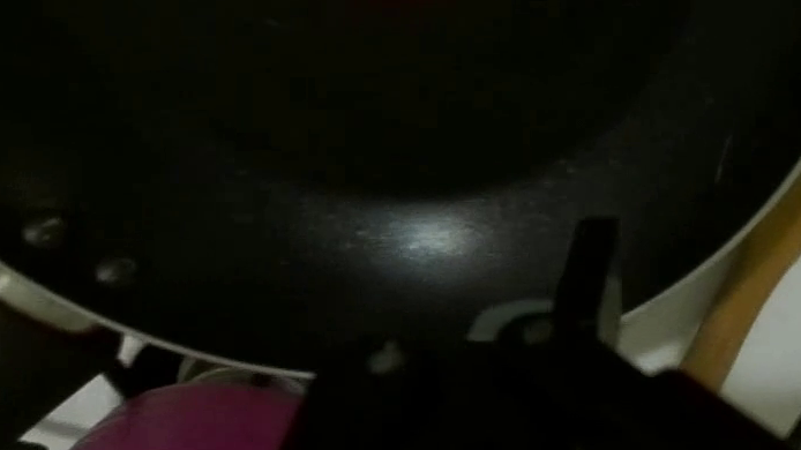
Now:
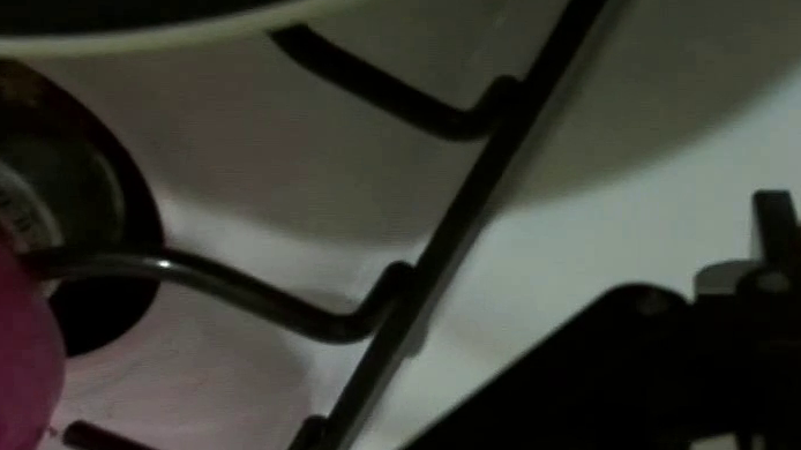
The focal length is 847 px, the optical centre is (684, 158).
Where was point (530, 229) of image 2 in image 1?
hidden
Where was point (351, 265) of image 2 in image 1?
hidden
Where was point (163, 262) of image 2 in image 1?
hidden
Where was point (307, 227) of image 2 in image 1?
hidden
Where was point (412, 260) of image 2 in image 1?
hidden
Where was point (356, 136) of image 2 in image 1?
hidden
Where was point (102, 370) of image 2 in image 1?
out of view
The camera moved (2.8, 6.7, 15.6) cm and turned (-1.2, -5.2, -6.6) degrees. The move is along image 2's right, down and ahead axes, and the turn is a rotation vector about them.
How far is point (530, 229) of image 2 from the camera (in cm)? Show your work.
In image 1: hidden, so can't triangulate
Estimated depth ≈ 20.5 cm
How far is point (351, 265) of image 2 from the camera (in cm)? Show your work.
In image 1: hidden, so can't triangulate
Estimated depth ≈ 22.3 cm
